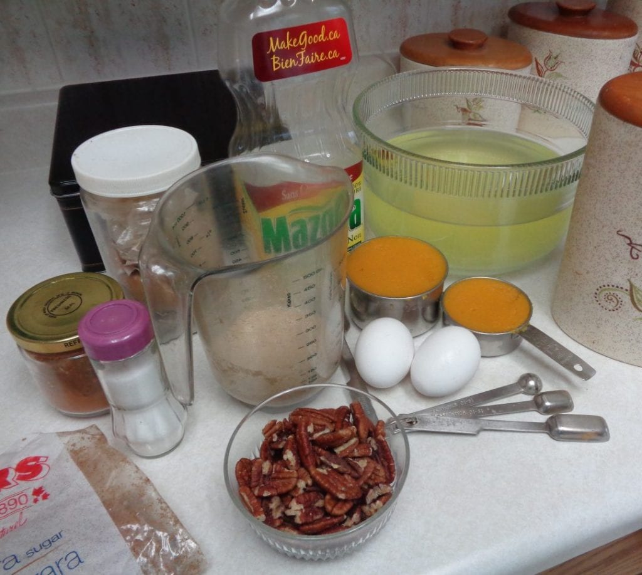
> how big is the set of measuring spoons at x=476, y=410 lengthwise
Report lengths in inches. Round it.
7 inches
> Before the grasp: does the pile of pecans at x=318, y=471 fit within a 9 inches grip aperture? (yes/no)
yes
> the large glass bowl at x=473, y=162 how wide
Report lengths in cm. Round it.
19 centimetres
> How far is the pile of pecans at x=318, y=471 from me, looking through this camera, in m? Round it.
0.56 metres
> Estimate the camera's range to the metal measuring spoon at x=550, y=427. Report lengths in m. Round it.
0.61 metres
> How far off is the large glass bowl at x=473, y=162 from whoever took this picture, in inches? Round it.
31 inches
